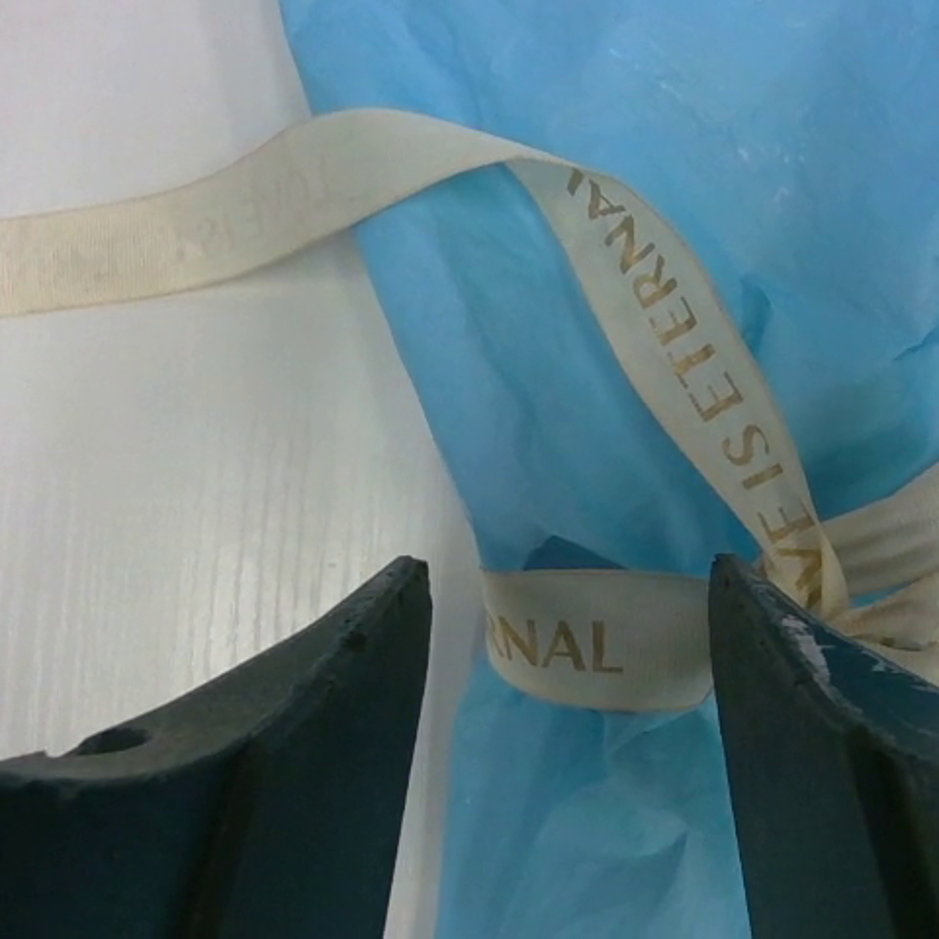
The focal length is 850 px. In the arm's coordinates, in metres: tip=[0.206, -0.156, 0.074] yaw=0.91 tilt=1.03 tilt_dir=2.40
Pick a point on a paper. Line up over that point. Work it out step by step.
Paper: at (830, 216)
Where the gripper would land: (561, 578)
Offset right in the image ~ 0.054 m
Offset up in the image ~ 0.071 m
Image right, in the arm's axes = (cos(yaw), sin(yaw)) = (cos(0.91), sin(0.91)) = (0.614, 0.790)
Image up, in the arm's axes = (-sin(yaw), cos(yaw)) = (-0.790, 0.614)
Move = offset right * image right + offset up * image up = 0.054 * (0.614, 0.790) + 0.071 * (-0.790, 0.614) = (-0.023, 0.086) m
Target = tip + move = (0.206, -0.156) + (-0.023, 0.086) = (0.183, -0.070) m
Length of the move = sqrt((-0.023)**2 + 0.086**2) = 0.089 m
Already lined up (within 0.02 m)? 0.089 >= 0.02, so no
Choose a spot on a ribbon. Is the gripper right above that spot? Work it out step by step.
Ribbon: at (619, 646)
Where the gripper would land: (561, 578)
Offset right in the image ~ 0.011 m
Offset up in the image ~ -0.012 m
Image right, in the arm's axes = (cos(yaw), sin(yaw)) = (cos(0.91), sin(0.91)) = (0.614, 0.790)
Image up, in the arm's axes = (-sin(yaw), cos(yaw)) = (-0.790, 0.614)
Move = offset right * image right + offset up * image up = 0.011 * (0.614, 0.790) + (-0.012) * (-0.790, 0.614) = (0.016, 0.001) m
Target = tip + move = (0.206, -0.156) + (0.016, 0.001) = (0.222, -0.155) m
Length of the move = sqrt(0.016**2 + 0.001**2) = 0.016 m
Lined up (within 0.02 m)? 0.016 < 0.02, so yes
